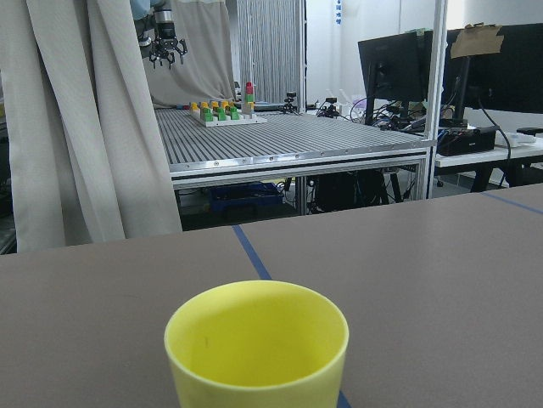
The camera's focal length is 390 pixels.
<question>Determine whether the point at (149, 382) is positioned farther from the camera than the point at (111, 225). Reply YES or NO.</question>
<answer>NO</answer>
<question>Tell me the distance from the viewpoint to the point at (320, 150). Use metres. Roughly is fine.</question>
<answer>1.18 m</answer>
<question>Calculate the distance from the point at (164, 392) to the point at (8, 89). Use metres. Roughly is fine.</question>
<answer>0.88 m</answer>
<question>Between the point at (111, 225) and the point at (205, 127), how far is it? Use metres. Roughly is fine.</question>
<answer>1.00 m</answer>
